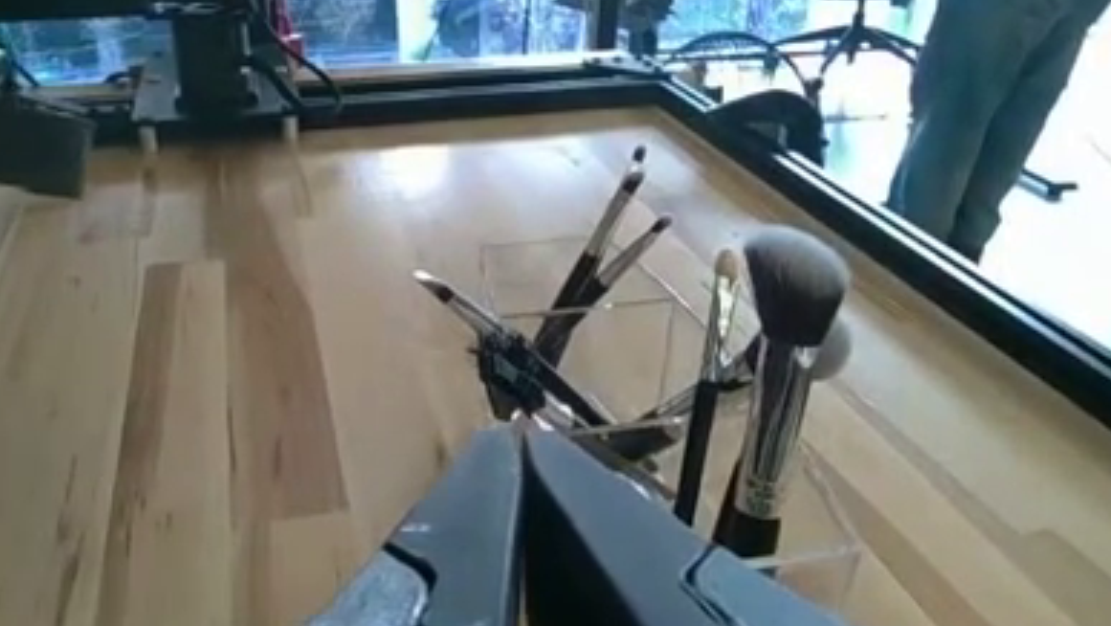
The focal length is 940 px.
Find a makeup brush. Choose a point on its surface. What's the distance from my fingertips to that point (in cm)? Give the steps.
Where the fingertips would meet: pixel (534, 464), depth ~ 10.9 cm
Makeup brush: pixel (799, 274), depth ~ 22.2 cm
Ahead = object depth - fingertip depth = 22.2 - 10.9 = 11.3 cm
Right of the fingertips ~ 7.4 cm
Down from the fingertips ~ -2.6 cm
Distance = sqrt(ahead**2 + right**2 + down**2) = sqrt(11.3**2 + 7.4**2 + (-2.6)**2) = 13.8 cm
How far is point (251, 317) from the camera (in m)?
0.482
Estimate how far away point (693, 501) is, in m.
0.260
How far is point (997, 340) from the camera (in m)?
0.452
